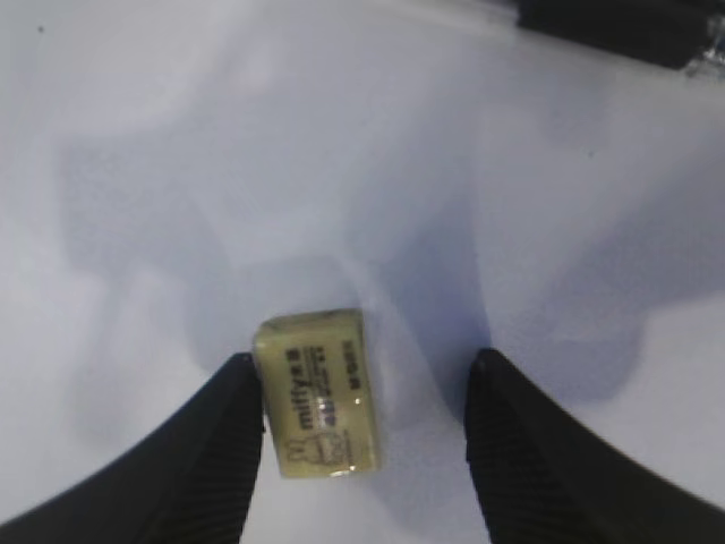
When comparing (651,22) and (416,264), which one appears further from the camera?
(416,264)

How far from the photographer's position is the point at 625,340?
0.382 ft

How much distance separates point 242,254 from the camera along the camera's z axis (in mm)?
119

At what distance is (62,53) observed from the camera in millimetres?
112

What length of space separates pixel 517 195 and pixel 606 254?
0.071 feet

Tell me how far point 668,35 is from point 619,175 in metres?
0.025

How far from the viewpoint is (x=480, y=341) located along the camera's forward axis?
0.119 meters

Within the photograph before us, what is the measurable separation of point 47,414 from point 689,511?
13.4 centimetres

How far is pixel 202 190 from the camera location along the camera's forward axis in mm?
117

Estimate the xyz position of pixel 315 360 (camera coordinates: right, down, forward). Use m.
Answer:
(-0.010, 0.022, 0.112)

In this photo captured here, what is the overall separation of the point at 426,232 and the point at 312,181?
0.026 m

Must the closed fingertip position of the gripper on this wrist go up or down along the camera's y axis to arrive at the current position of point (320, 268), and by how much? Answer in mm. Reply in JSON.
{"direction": "up", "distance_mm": 22}

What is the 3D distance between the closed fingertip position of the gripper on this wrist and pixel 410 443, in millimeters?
23

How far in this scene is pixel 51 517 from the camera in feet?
0.209

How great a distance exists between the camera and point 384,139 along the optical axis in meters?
0.110

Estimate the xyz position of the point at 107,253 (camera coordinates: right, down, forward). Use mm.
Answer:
(-56, 1, 122)

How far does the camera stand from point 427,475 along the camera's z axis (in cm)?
12.9

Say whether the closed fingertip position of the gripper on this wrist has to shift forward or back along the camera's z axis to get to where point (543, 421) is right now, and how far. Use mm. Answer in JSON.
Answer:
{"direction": "back", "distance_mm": 34}

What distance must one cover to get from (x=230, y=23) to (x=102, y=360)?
0.264ft

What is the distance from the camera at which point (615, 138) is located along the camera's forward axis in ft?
0.349

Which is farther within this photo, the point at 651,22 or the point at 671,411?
the point at 671,411

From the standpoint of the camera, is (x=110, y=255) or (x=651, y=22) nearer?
(x=651, y=22)

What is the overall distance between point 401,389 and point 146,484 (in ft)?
0.210

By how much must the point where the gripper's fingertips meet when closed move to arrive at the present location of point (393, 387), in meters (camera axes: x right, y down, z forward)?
(0.008, 0.005, 0.003)

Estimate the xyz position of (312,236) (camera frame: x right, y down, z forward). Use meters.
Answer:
(-0.011, -0.003, 0.117)
